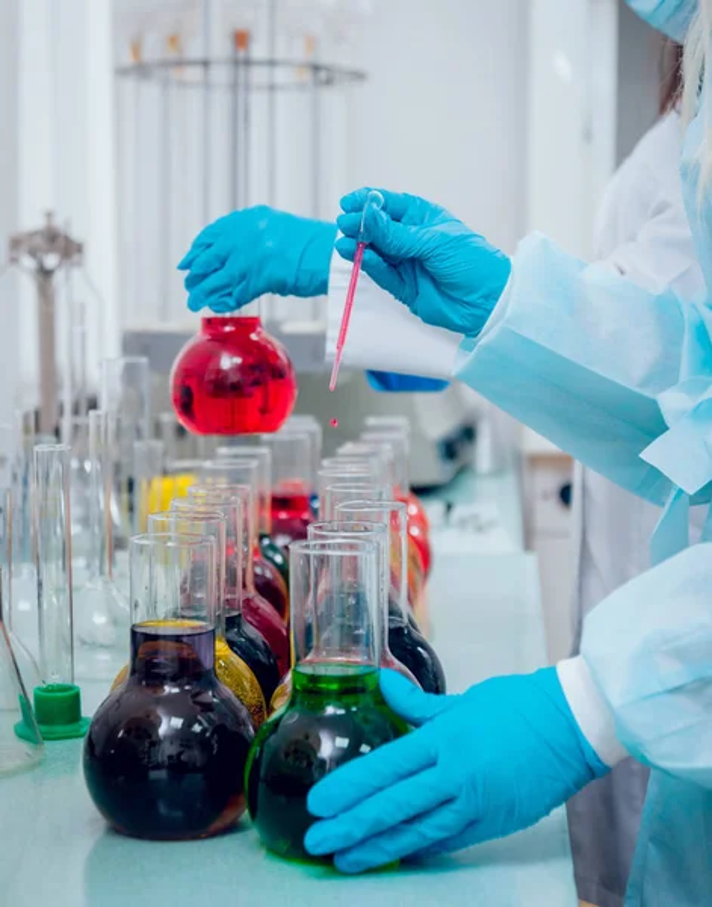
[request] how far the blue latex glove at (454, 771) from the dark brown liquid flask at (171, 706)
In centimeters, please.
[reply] 16.0 cm
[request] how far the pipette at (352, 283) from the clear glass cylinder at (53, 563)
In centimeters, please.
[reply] 27.0 cm
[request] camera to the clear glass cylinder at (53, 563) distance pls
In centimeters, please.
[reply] 128.0 cm
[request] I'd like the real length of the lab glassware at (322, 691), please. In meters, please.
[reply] 0.177 m
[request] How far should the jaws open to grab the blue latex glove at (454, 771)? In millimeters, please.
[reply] 107 mm
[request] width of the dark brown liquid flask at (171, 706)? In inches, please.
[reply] 3.2 in
